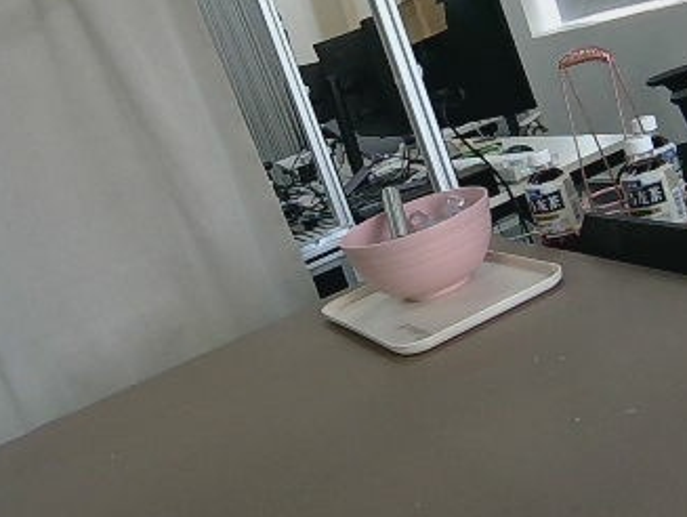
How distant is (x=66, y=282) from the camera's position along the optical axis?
1874 mm

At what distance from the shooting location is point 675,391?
0.747 m

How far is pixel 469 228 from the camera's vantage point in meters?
1.166

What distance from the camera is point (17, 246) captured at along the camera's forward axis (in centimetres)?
184.8

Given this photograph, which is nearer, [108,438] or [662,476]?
[662,476]

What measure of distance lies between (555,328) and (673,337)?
14.5 cm

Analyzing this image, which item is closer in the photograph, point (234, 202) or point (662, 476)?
point (662, 476)

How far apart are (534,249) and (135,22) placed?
1.000m

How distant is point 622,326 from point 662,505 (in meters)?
0.311

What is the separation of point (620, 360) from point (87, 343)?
128.3 cm

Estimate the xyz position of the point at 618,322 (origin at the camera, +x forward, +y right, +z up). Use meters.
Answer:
(0.915, 0.260, -0.061)

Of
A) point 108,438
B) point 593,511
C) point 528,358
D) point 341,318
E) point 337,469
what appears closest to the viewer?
point 593,511

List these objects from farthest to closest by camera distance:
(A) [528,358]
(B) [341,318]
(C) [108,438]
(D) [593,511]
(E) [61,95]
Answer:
(E) [61,95], (B) [341,318], (C) [108,438], (A) [528,358], (D) [593,511]

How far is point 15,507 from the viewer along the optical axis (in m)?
1.050

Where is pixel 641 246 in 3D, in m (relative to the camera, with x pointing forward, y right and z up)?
(1.038, 0.322, 0.012)

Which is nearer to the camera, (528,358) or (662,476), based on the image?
(662,476)

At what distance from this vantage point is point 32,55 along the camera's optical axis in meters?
1.835

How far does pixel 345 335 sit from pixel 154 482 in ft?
1.052

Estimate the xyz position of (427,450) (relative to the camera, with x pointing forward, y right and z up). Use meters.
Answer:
(0.810, 0.070, -0.158)

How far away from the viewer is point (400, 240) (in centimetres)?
113.6

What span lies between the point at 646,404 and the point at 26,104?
1.429 meters

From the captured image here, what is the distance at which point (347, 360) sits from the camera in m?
1.107

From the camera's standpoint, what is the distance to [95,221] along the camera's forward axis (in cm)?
188.2
